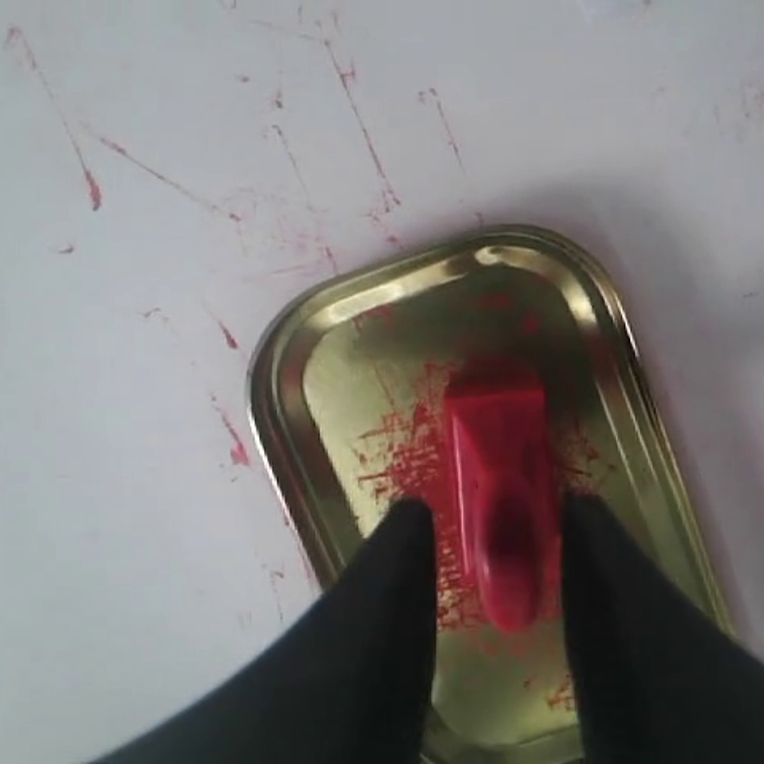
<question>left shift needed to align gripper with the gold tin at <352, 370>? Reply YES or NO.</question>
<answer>YES</answer>
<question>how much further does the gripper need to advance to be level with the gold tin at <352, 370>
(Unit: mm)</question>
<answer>64 millimetres</answer>
